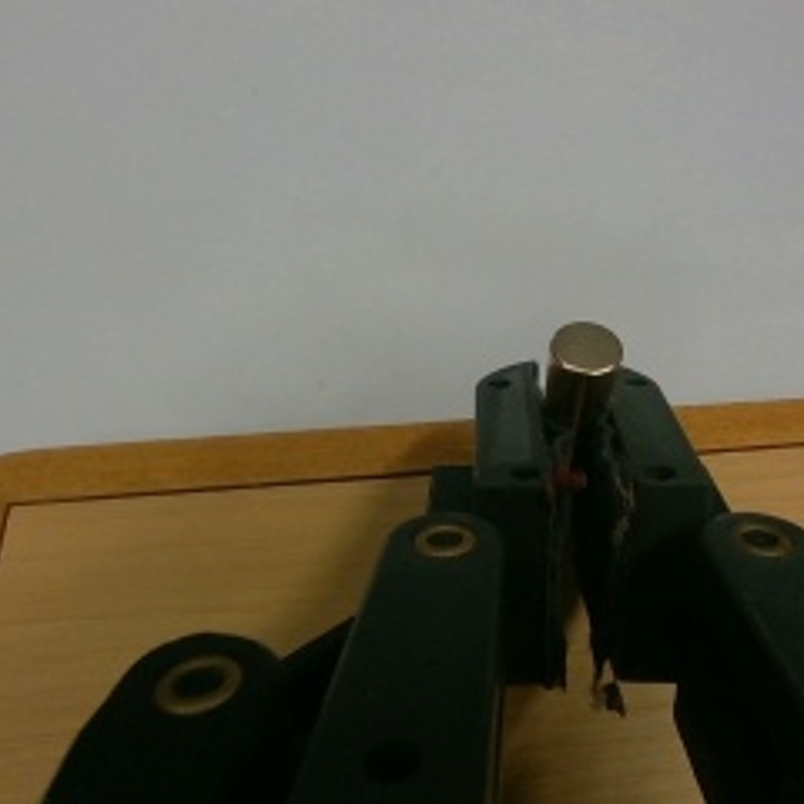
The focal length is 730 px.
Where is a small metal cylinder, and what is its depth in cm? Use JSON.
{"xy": [584, 363], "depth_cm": 8.3}
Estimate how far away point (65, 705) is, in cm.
9.1
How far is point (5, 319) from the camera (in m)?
0.14
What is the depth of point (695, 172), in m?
0.19
